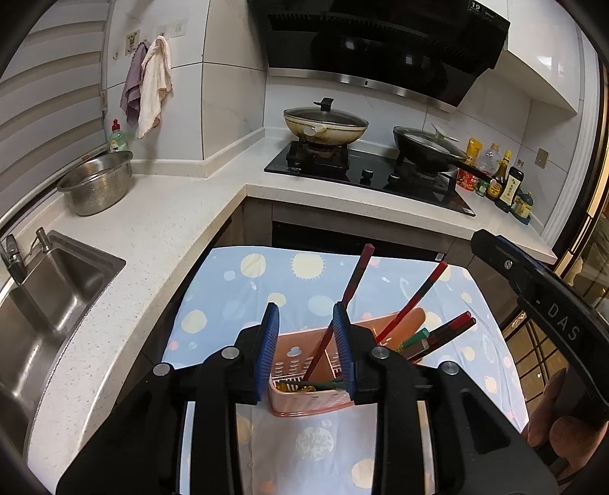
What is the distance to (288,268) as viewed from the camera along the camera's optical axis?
0.460 metres

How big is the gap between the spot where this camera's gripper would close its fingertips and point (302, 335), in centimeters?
9.7

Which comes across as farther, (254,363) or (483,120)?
(483,120)

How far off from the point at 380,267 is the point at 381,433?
18.16 inches

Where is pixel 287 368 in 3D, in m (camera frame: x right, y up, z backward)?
(-0.022, -0.150, -0.260)

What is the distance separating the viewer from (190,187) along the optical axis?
0.594 metres

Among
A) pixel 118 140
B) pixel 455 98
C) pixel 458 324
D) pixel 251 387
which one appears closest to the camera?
pixel 251 387

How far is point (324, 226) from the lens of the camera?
0.695 metres

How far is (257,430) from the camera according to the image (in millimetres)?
233

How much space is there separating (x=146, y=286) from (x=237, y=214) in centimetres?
37.3

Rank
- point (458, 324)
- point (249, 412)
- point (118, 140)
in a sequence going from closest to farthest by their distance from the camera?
point (458, 324) < point (249, 412) < point (118, 140)

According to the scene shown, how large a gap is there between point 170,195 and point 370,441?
692 millimetres

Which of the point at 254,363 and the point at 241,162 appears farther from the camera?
the point at 241,162

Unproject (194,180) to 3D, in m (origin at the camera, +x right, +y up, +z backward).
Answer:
(-0.333, 0.200, -0.627)

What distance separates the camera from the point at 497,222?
693 millimetres

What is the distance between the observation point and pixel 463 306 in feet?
1.439

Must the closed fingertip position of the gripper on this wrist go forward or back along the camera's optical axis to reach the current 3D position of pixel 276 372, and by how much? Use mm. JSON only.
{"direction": "forward", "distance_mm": 128}

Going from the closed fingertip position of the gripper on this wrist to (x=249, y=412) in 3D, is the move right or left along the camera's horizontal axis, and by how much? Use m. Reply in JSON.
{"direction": "left", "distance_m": 0.075}

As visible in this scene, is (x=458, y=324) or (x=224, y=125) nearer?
(x=458, y=324)

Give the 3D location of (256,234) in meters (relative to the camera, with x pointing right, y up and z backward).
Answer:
(-0.160, 0.041, -0.762)

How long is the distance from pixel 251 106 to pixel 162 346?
0.930 m

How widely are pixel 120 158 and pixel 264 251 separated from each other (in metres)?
0.589

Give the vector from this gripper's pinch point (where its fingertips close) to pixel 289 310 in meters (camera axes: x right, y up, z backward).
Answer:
(-0.028, -0.074, -0.264)

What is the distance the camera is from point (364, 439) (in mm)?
232

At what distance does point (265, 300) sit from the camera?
0.404 meters

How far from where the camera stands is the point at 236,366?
7.4 cm

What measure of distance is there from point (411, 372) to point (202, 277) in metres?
0.430
